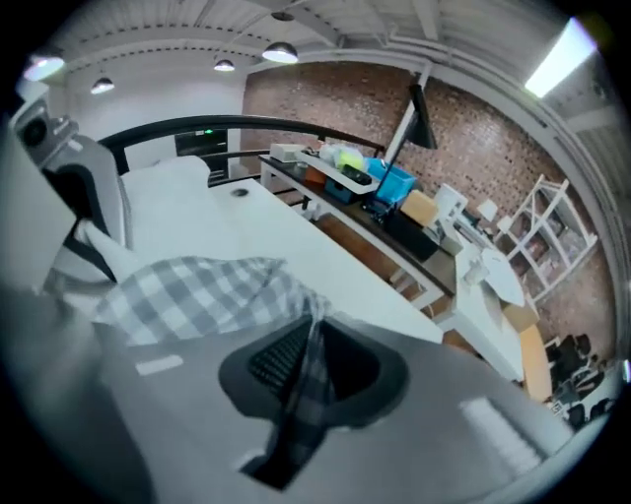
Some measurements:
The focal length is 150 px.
Depth check: is the spot at (312, 171) in front of the spot at (416, 213) from the camera's point of view? Format: JSON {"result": false}
Depth check: is the spot at (395, 154) in front of the spot at (199, 135) from the camera's point of view? Format: JSON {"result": true}
Depth check: is the spot at (245, 188) in front of the spot at (233, 208) from the camera's point of view? Format: JSON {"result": false}
depth from camera for the spot at (419, 239)
Give it in centimeters. Format: JSON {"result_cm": 45.3}
Please determine how far apart the spot at (233, 208) and the spot at (199, 135) are. Give it in centimeters. Format: JSON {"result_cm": 659.8}
